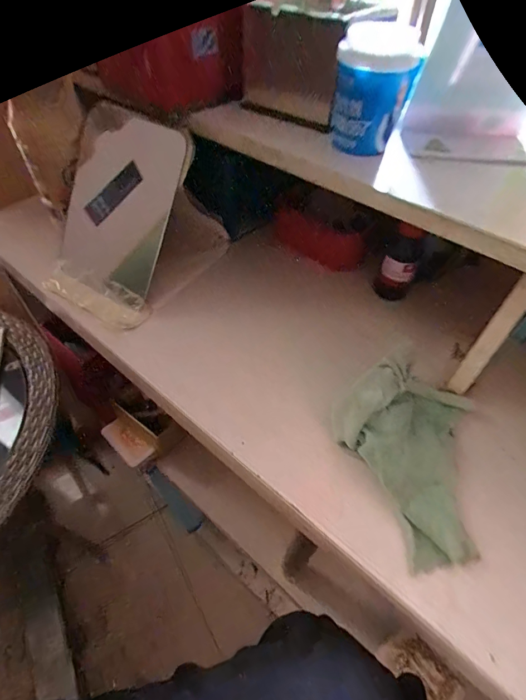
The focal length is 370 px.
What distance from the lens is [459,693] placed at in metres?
0.472

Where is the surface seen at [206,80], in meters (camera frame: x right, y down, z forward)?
(-0.042, -0.202, 0.279)

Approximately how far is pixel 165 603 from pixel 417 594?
3.015 feet

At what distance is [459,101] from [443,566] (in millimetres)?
377

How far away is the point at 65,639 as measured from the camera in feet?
2.972

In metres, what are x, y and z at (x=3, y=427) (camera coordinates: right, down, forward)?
(-1.265, 0.379, 1.813)

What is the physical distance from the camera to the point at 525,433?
32.6cm

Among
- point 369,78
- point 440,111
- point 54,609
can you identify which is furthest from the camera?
point 54,609

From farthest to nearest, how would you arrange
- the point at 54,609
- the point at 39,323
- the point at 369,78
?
1. the point at 54,609
2. the point at 39,323
3. the point at 369,78

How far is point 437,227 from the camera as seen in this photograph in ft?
0.883

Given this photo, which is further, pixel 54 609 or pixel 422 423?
pixel 54 609

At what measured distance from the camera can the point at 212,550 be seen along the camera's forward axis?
3.159 ft

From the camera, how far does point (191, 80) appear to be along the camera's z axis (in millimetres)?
253

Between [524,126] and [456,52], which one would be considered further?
[524,126]

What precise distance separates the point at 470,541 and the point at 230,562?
80.4 cm

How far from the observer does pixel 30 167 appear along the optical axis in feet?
1.210

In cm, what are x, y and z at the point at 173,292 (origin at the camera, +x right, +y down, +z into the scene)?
(-11.7, -7.6, 48.7)

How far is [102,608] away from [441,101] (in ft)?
3.949

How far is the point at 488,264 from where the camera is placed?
398 mm

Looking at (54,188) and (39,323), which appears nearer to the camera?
(54,188)

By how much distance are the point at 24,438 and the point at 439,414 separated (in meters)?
0.583

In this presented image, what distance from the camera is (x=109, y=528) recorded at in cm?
97.4

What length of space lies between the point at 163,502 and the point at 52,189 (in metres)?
0.823
